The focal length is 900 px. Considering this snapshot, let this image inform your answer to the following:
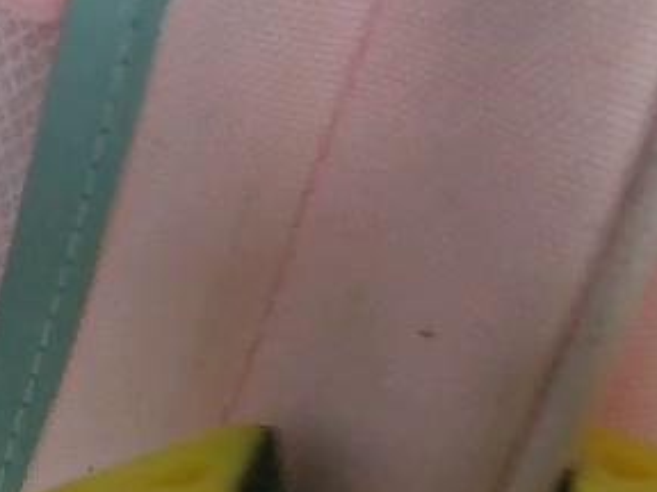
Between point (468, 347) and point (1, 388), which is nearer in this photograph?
point (468, 347)

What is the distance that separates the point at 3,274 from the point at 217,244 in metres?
0.033

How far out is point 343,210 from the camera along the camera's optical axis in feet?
0.298

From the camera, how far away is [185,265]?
10.1 centimetres

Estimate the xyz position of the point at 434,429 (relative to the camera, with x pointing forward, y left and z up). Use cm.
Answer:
(8.8, -1.0, -1.7)

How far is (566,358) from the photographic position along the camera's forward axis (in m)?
0.083

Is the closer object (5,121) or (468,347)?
(468,347)

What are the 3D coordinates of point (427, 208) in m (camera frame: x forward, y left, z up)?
(0.086, -0.010, 0.004)

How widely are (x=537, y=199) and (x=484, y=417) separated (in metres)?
0.022

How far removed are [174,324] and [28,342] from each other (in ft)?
0.075

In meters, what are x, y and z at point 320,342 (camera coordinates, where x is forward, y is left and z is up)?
(0.094, 0.001, -0.010)

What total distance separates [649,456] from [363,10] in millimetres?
49

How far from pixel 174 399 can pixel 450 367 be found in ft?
0.117

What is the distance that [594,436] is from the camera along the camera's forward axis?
0.284 ft

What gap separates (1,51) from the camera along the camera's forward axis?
0.106 metres

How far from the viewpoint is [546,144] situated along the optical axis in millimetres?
79

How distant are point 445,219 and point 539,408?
2.0 cm

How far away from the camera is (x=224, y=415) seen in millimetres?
105

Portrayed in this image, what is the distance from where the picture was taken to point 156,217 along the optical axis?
0.101 m

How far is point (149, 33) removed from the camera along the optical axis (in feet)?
0.312
